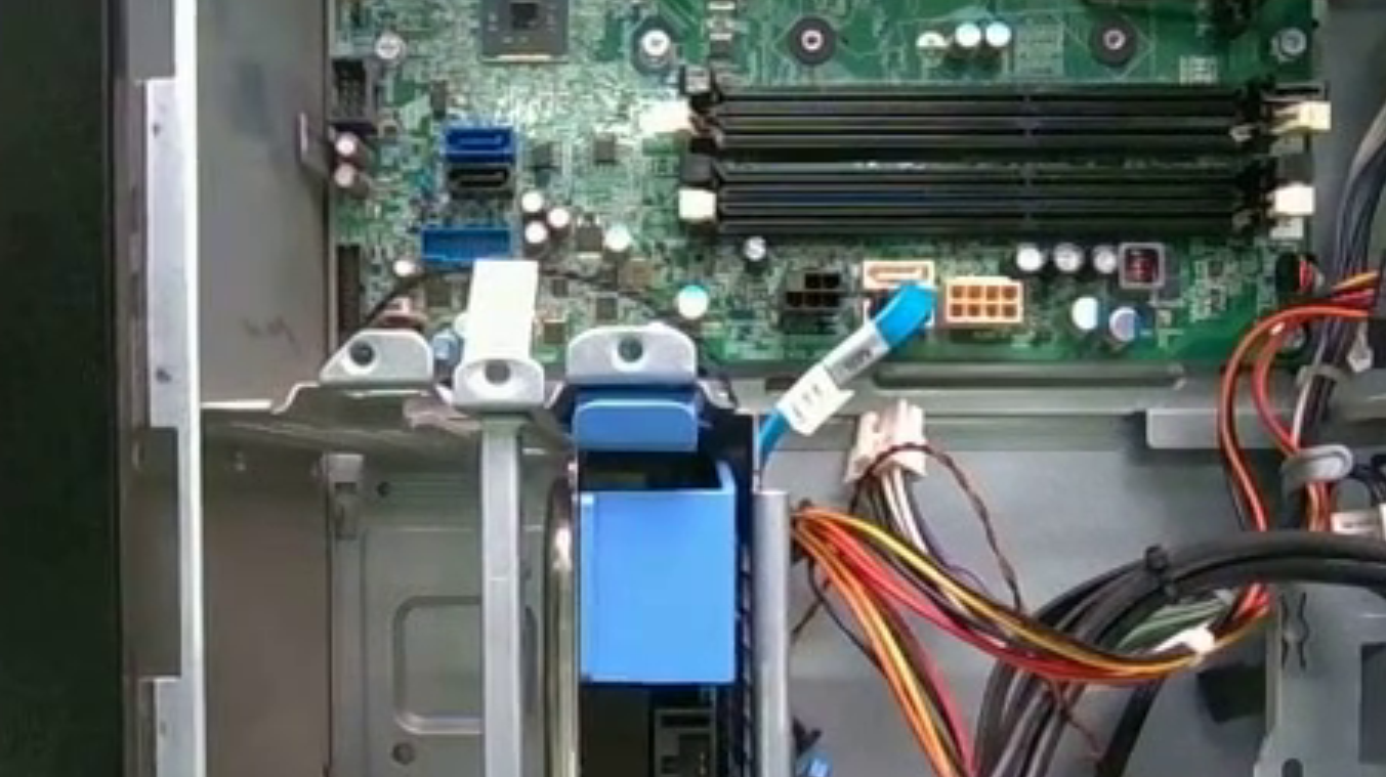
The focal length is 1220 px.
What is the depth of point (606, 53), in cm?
30.4
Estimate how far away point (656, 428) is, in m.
0.162
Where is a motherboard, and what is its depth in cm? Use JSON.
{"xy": [748, 47], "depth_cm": 30.4}
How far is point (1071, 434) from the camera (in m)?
0.317
